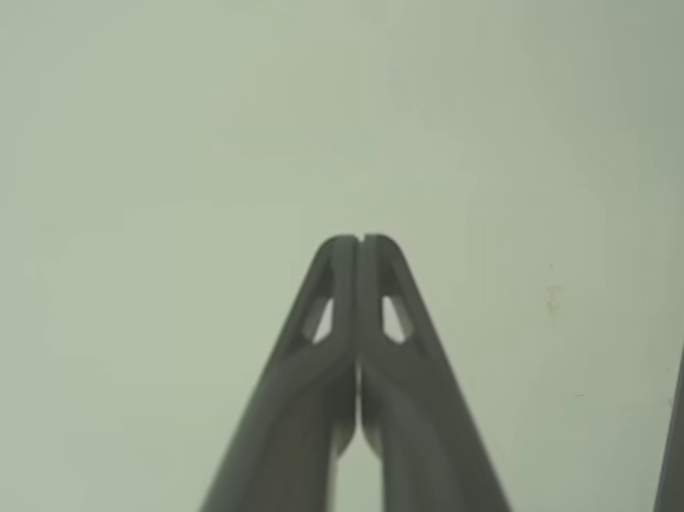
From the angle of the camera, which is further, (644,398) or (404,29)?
(644,398)

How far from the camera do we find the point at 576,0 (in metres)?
0.56

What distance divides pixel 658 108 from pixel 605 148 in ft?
0.20

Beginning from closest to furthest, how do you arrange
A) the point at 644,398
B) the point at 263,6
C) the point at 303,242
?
the point at 263,6
the point at 303,242
the point at 644,398

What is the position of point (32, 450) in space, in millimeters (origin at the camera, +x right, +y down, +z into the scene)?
(-303, 192, 694)

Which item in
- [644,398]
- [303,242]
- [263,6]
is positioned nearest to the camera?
[263,6]

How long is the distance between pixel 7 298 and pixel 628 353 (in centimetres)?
63.3

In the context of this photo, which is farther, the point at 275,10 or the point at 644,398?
the point at 644,398

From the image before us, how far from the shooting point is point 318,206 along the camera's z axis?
2.058ft

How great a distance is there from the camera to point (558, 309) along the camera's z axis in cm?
70.8

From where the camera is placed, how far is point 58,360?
2.159 ft

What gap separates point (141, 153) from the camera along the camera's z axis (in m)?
0.58

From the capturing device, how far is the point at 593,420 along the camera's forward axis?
0.79 m

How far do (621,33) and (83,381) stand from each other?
0.59 m

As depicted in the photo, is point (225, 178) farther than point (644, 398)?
No

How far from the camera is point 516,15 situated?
56.3 cm

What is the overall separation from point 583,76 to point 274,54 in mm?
275

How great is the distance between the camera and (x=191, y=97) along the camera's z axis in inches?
22.29

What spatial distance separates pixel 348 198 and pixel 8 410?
38.3 cm

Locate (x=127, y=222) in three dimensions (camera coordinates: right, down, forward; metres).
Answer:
(-0.186, -0.030, 0.609)

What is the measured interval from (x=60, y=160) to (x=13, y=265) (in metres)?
0.11

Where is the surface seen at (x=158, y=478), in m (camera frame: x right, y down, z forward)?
(-0.193, 0.235, 0.740)

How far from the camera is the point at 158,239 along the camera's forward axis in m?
0.62
